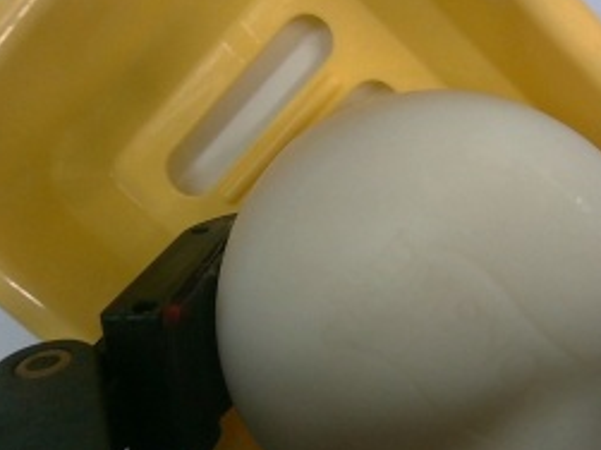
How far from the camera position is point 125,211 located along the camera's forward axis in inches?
4.62

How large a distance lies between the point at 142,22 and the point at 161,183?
3.3 centimetres

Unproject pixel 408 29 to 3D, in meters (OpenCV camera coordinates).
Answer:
(0.022, -0.039, 0.103)

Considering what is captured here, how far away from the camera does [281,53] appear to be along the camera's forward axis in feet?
0.361

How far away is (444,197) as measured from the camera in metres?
0.065

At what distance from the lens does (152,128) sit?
0.115 metres

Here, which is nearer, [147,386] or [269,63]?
[147,386]

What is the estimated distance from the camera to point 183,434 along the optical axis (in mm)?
73

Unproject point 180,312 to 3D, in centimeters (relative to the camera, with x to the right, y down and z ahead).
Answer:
(-1.6, 1.2, 7.3)

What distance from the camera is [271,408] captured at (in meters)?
0.075

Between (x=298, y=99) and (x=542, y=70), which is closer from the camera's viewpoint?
(x=542, y=70)

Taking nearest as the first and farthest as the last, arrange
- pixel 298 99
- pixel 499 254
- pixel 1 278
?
pixel 499 254, pixel 1 278, pixel 298 99

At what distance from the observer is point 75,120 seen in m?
0.106

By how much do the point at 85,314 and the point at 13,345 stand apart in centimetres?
5.2

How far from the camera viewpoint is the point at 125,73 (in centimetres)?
10.6

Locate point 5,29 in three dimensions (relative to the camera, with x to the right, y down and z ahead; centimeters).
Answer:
(-4.3, -2.9, 8.5)

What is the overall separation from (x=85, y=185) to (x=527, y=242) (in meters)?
0.088

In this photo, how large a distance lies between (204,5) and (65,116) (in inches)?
1.31

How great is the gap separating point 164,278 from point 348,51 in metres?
0.060

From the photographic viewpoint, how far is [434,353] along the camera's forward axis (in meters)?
0.065

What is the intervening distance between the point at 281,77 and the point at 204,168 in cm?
2.5

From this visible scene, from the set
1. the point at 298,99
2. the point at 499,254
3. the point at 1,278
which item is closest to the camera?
the point at 499,254

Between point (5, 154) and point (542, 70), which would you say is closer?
point (542, 70)
